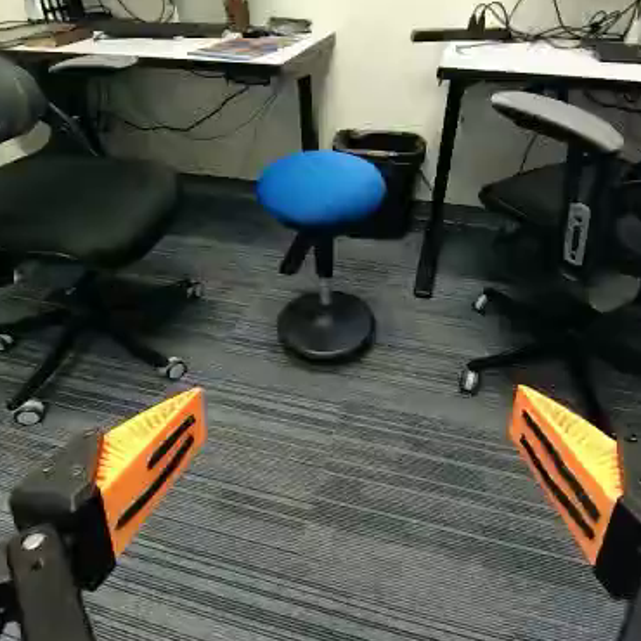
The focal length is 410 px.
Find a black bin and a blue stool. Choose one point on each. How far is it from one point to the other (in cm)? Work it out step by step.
Black bin: pixel (395, 153), depth ≈ 162.1 cm
Blue stool: pixel (319, 193), depth ≈ 96.0 cm
Gap in the image plane ≈ 42.4 cm
Depth gap = 162.1 - 96.0 = 66.1 cm
Distance = sqrt(gap in the image plane^2 + depth gap^2) = sqrt(42.4^2 + 66.1^2) = 78.5 cm
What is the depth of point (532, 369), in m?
1.315
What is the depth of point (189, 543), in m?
0.924
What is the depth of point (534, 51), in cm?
126.2
